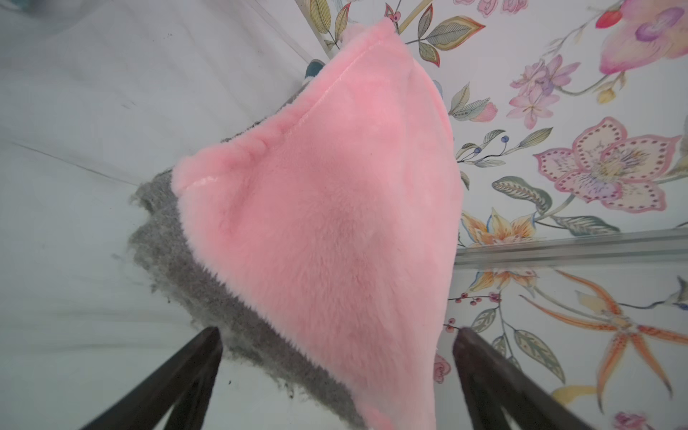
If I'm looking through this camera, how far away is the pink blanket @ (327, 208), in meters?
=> About 0.146 m
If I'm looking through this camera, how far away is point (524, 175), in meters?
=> About 0.459 m
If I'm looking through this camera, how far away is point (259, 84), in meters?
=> About 0.341 m
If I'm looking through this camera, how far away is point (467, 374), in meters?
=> About 0.088 m
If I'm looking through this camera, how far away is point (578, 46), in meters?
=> About 0.337 m
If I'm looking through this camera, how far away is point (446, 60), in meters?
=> About 0.423 m
